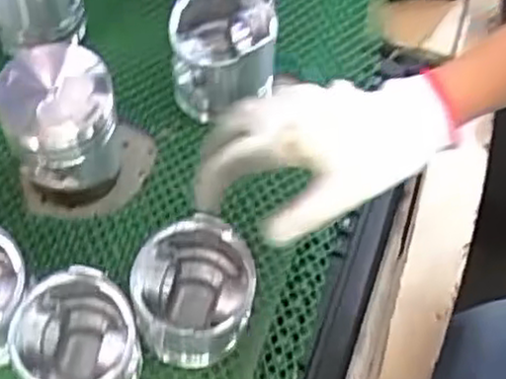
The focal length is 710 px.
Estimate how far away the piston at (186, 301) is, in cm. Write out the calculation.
Endpoints: (195, 213), (194, 371)
Real span ≈ 12.1 cm
Span in the image = √((195 − 194)² + (371 − 213)²) = 158 px
Depth = focal length × real span / span in the image = 710 × 12.1 / 158 = 54.4 cm
